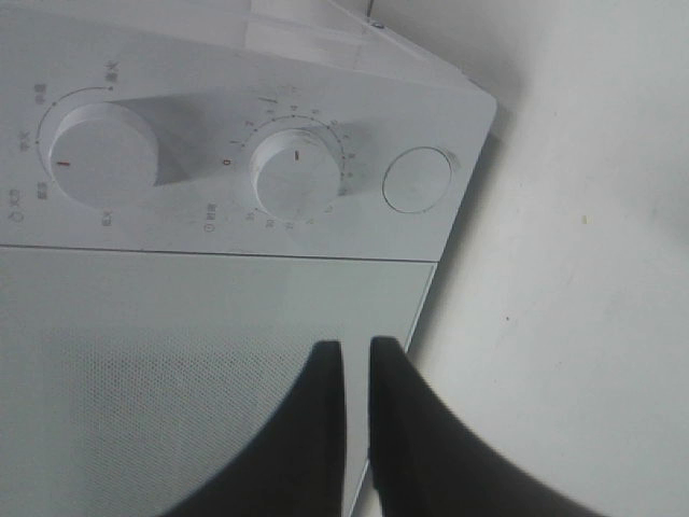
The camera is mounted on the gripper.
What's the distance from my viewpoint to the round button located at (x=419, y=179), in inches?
10.2
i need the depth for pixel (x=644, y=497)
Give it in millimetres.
177
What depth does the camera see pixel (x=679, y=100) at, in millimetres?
183
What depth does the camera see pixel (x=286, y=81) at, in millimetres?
219
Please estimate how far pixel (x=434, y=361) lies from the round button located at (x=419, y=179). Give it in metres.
0.109
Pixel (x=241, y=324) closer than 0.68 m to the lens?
yes
